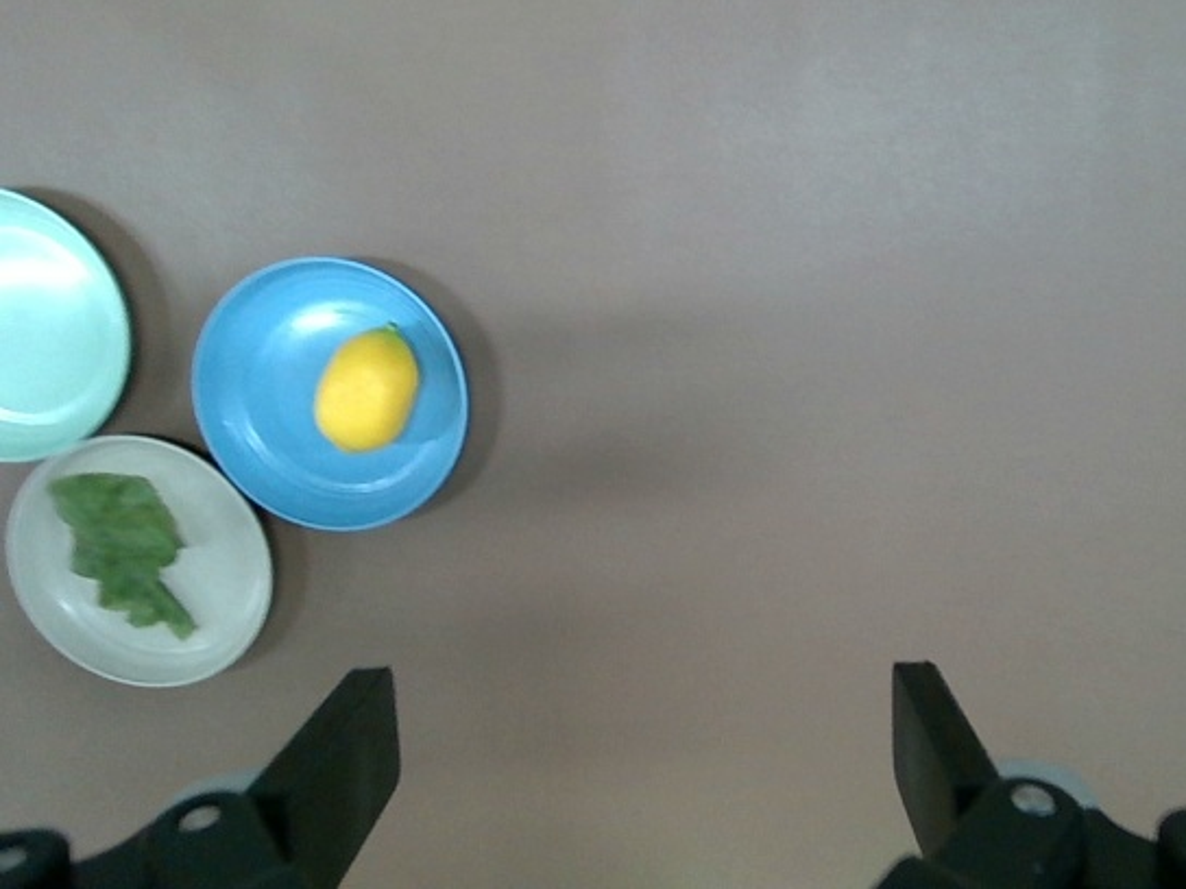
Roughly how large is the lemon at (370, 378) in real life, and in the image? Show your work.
True size ≈ 8.9 cm
Opposite edges: (347, 451), (388, 327)
Size in the image = √((388 - 347)² + (451 - 327)²) = 131 px
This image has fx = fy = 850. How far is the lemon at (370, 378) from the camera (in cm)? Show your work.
Depth = focal length × true size / size in the image = 850 × 8.9 / 131 = 57.7 cm
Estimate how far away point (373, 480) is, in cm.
61.9
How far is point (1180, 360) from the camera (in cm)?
58.9
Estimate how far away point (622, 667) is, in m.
0.653
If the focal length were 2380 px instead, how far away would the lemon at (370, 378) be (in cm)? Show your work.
Depth = focal length × true size / size in the image = 2380 × 8.9 / 131 = 161.7 cm
